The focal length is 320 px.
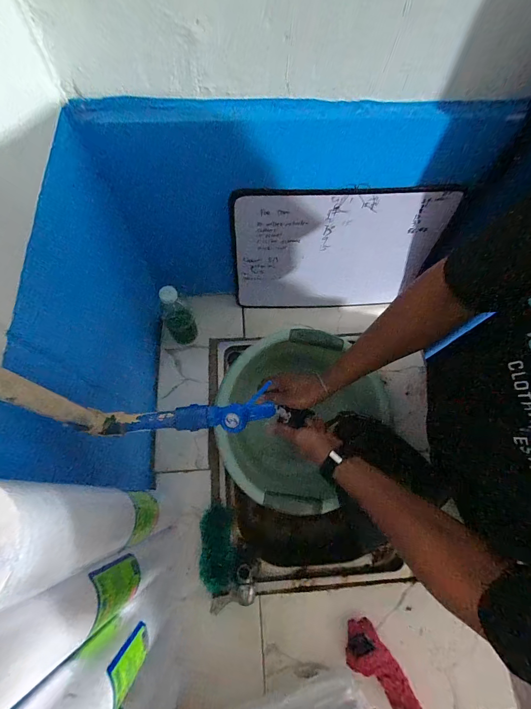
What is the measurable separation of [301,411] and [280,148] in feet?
1.396

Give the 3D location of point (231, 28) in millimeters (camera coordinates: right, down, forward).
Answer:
(-37, -360, 359)

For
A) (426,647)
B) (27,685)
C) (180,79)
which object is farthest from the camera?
(426,647)

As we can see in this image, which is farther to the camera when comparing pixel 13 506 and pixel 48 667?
pixel 48 667

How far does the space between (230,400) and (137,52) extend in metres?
0.535

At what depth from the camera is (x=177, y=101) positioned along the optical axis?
1.308 feet

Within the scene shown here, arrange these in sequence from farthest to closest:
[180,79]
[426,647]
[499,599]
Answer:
[426,647], [180,79], [499,599]

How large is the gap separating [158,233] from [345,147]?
331mm

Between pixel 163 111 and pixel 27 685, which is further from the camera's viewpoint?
pixel 163 111

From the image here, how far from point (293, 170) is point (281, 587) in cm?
68.6

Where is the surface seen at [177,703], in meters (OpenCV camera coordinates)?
(-0.128, 0.510, 0.473)

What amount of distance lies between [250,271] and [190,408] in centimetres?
36.8

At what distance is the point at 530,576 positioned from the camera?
33.5cm

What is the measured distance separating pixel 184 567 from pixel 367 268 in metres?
0.656

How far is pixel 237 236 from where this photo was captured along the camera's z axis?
0.583 metres

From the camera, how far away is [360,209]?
1.739ft

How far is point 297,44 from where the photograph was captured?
38.1cm

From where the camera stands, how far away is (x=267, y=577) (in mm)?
567

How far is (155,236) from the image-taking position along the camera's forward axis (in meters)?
0.570

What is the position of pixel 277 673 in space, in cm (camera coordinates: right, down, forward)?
(2.0, 51.3, 52.2)

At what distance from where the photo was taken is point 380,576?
0.573 m

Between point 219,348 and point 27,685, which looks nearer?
point 27,685

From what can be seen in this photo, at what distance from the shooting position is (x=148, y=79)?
14.90 inches
